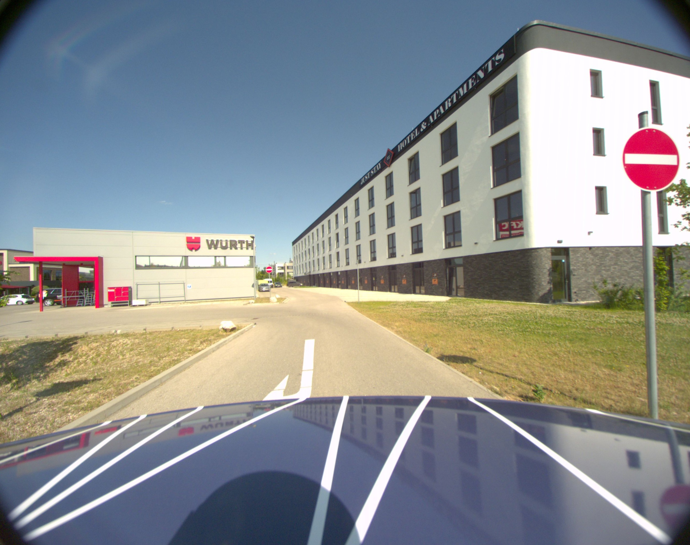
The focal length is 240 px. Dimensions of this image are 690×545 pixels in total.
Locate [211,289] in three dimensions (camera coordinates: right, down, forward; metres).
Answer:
(-13.26, 1.37, 23.85)

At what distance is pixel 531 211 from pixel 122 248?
3066 centimetres

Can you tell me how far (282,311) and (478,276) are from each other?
12715mm

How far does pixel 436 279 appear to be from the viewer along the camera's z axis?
63.2ft

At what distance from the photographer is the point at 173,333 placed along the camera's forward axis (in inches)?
379

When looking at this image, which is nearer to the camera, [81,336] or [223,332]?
[223,332]

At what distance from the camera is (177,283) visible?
22.8 metres

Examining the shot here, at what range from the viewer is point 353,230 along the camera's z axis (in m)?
34.4

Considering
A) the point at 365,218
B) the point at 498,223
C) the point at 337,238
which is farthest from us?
the point at 337,238

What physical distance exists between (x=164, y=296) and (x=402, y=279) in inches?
880

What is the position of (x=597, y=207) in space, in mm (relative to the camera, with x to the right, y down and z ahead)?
(13853, -3732, 13387)

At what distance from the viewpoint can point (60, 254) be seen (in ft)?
65.2

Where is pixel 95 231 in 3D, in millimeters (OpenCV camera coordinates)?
(-21442, -3717, 20718)

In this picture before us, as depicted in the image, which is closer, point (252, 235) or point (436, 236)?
point (436, 236)

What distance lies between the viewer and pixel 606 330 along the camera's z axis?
6.44m

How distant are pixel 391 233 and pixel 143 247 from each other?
76.4ft

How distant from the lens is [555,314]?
29.8 feet

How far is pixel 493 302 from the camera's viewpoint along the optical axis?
46.4ft

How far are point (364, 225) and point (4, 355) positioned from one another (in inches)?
1109

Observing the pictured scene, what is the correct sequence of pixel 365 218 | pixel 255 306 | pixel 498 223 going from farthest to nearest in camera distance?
1. pixel 365 218
2. pixel 255 306
3. pixel 498 223

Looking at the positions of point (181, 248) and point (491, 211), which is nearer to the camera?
point (491, 211)

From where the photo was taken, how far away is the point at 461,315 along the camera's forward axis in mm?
9828

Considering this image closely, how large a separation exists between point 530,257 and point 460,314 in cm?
618
